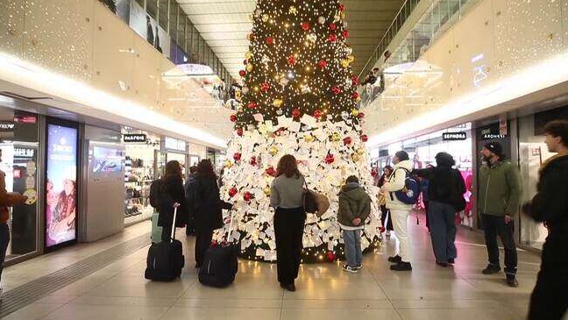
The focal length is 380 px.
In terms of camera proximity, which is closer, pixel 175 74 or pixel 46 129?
pixel 46 129

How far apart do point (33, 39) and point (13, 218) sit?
293 centimetres

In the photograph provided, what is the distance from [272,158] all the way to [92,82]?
321 cm

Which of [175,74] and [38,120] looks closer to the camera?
[38,120]

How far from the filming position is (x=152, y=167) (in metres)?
11.2

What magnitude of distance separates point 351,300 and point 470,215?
20.7ft

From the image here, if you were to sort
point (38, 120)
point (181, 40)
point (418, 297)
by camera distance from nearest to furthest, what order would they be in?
1. point (418, 297)
2. point (38, 120)
3. point (181, 40)

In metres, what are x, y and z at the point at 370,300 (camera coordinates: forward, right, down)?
(3.87, 0.89, 1.44)

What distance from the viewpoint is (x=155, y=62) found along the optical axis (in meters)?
8.92

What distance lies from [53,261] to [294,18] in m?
5.27

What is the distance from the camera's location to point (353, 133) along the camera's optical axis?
19.3 feet

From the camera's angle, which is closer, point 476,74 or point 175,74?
point 476,74

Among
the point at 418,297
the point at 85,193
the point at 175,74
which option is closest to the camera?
the point at 418,297

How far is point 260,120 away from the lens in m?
5.67

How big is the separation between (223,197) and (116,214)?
3.86 meters

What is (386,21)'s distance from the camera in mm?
14207

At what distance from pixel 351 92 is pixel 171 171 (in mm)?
3021

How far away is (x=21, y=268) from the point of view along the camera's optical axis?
5.48m

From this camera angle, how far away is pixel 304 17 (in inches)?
230

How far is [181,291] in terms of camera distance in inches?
167

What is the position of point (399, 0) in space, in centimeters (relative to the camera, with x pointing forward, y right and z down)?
(1249, 382, -529)

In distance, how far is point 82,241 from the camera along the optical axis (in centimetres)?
744

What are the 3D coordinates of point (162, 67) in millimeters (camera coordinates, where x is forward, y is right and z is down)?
(9385, -2988, -2288)
